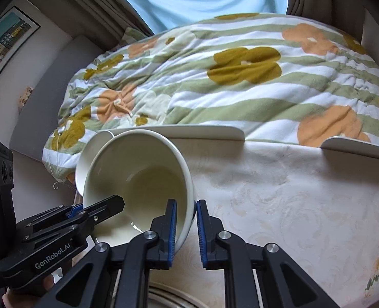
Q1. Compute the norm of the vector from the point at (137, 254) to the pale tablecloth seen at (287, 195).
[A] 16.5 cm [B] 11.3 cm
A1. A

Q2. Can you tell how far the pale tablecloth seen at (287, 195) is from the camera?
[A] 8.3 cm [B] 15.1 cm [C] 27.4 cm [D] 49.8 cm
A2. B

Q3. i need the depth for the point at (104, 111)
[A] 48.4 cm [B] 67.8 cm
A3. B

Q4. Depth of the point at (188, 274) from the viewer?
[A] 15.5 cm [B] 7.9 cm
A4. A

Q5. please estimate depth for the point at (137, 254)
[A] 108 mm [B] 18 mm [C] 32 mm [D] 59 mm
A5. D

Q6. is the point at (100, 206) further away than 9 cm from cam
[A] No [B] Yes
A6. B

